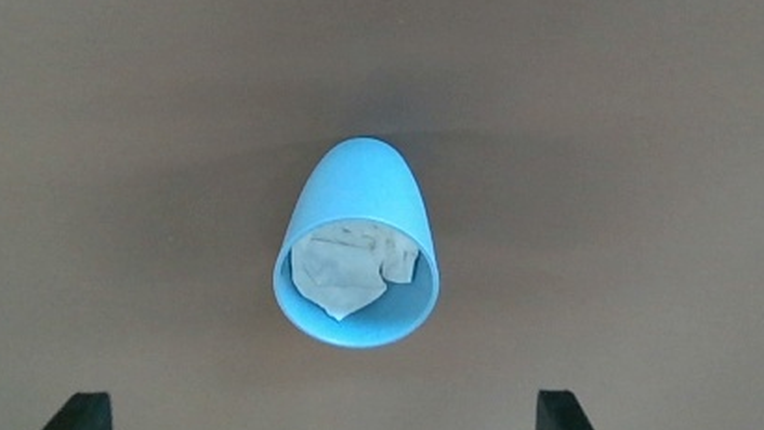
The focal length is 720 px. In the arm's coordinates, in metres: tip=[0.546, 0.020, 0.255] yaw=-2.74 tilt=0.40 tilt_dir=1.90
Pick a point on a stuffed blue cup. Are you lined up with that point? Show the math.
Stuffed blue cup: at (357, 250)
Where the gripper would land: (364, 27)
Error right in the picture ≈ -0.003 m
Error up in the picture ≈ -0.091 m
Picture right, in the arm's axes = (cos(yaw), sin(yaw)) = (cos(-2.74), sin(-2.74)) = (-0.920, -0.391)
Picture up, in the arm's axes = (-sin(yaw), cos(yaw)) = (0.391, -0.920)
Move = error right × picture right + error up × picture up = -0.003 × (-0.920, -0.391) + (-0.091) × (0.391, -0.920) = (-0.033, 0.085) m
New position = tip + move = (0.546, 0.020) + (-0.033, 0.085) = (0.513, 0.105) m
Length of the move = √((-0.033)² + 0.085²) = 0.091 m
Lined up (within 0.02 m)? 0.091 ≥ 0.02, so no
